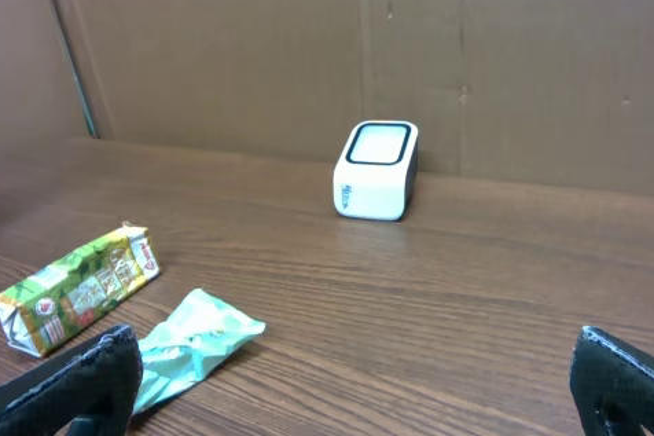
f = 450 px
1. How far off is the small green packet at pixel (50, 306) from the hand's fingertips?
about 37.3 centimetres
2. How far the fingers are from the teal packet at pixel (187, 345)?
about 28.7 centimetres
